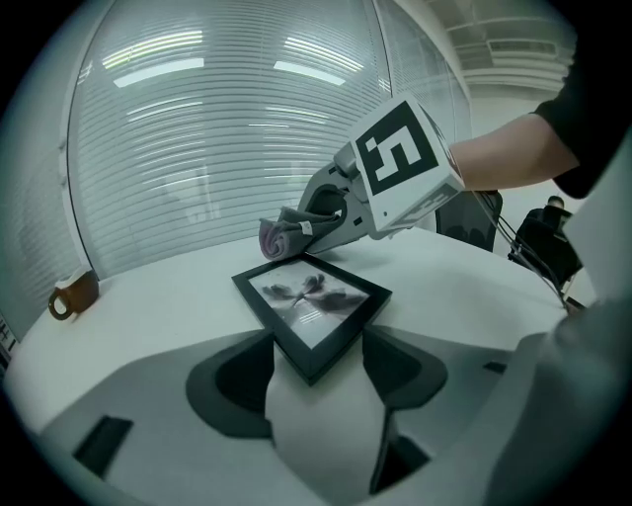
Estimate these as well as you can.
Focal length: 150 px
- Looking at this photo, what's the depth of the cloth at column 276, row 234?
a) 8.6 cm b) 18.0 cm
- b) 18.0 cm
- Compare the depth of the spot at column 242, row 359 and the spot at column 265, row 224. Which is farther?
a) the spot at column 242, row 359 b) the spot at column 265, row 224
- b) the spot at column 265, row 224
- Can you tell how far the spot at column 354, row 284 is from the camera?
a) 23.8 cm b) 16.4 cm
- b) 16.4 cm
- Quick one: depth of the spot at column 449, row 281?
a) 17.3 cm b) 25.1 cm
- a) 17.3 cm
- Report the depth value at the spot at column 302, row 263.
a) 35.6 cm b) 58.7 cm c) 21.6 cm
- c) 21.6 cm
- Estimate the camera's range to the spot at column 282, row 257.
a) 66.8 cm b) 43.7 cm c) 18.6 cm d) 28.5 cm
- c) 18.6 cm
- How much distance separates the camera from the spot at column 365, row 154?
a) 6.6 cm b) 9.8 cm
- b) 9.8 cm
